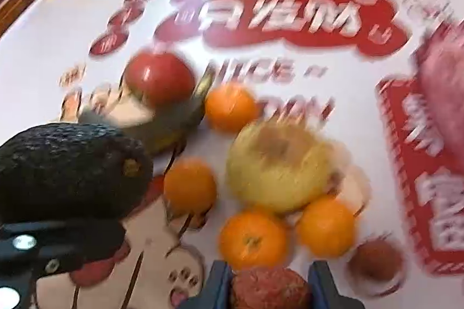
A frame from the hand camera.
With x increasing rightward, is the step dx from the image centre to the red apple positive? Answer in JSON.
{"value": "no"}
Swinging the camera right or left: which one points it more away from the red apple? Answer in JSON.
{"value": "right"}
